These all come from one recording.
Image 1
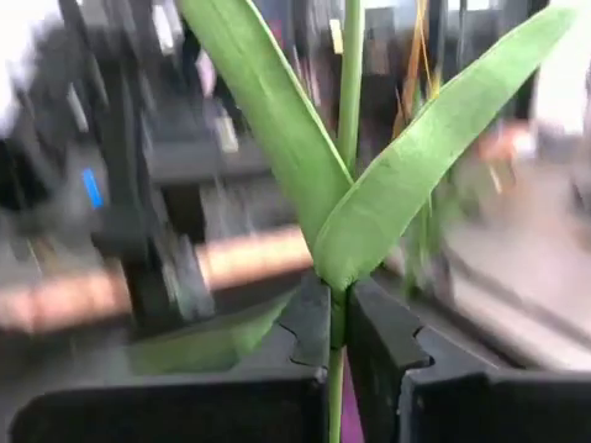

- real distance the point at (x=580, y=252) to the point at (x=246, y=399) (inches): 124.0
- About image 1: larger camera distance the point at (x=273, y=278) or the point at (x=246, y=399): point at (x=273, y=278)
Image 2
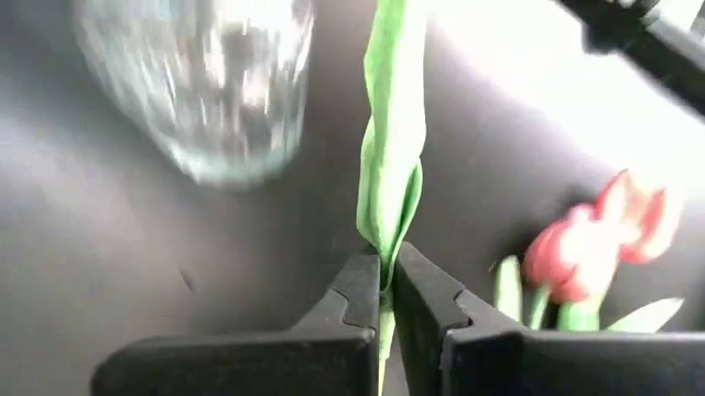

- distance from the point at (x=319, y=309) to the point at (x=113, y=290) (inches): 5.1
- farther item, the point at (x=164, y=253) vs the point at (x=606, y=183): point at (x=606, y=183)
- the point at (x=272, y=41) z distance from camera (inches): 7.4
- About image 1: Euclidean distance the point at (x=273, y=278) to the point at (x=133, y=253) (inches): 8.7
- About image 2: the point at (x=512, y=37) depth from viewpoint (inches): 8.7
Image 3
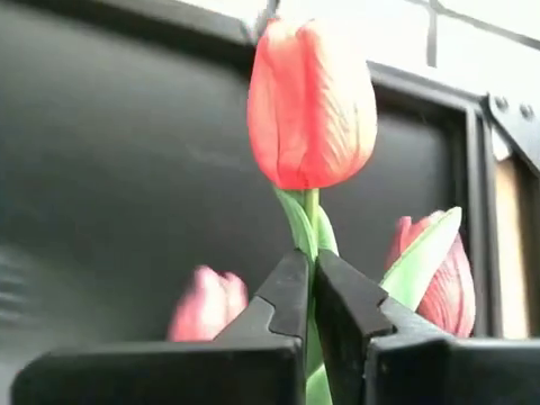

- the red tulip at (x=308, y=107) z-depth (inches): 3.9
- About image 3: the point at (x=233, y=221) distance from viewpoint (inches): 8.0
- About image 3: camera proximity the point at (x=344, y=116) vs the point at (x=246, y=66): point at (x=344, y=116)
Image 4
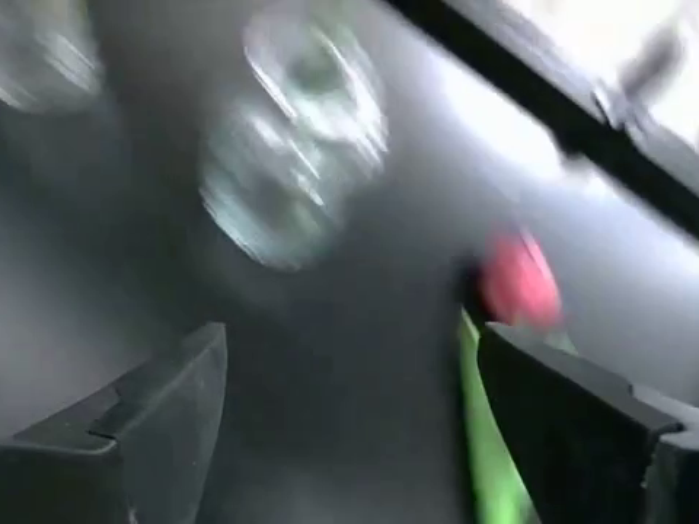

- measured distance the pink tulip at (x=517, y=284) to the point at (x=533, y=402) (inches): 6.2
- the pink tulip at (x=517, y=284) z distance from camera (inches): 9.3
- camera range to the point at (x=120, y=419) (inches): 2.4
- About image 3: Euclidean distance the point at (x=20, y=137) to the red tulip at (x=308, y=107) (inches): 6.7
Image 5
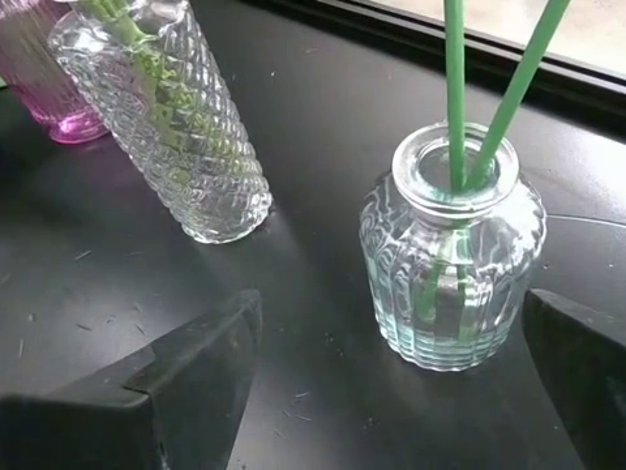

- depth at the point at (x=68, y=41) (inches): 6.6
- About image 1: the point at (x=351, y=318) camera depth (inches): 3.4
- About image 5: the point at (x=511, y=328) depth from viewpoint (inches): 7.3
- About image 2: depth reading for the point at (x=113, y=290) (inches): 5.9
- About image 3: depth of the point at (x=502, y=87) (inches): 10.3
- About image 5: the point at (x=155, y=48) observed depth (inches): 6.5
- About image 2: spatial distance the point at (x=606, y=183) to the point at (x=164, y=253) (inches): 9.4
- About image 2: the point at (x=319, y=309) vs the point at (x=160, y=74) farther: point at (x=160, y=74)
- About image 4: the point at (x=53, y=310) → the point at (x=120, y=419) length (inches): 6.4
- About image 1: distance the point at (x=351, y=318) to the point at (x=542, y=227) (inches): 134.0
